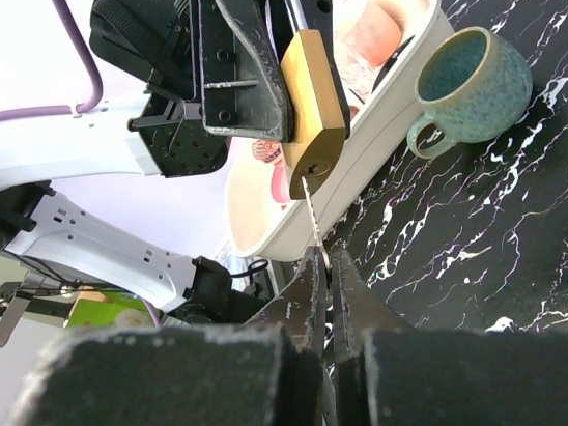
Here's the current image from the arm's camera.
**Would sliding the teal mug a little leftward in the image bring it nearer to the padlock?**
yes

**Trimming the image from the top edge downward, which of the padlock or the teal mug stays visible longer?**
the padlock

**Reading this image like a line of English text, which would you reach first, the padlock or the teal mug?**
the padlock

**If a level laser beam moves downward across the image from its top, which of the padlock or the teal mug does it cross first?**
the teal mug

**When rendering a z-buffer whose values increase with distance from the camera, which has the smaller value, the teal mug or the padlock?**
the padlock

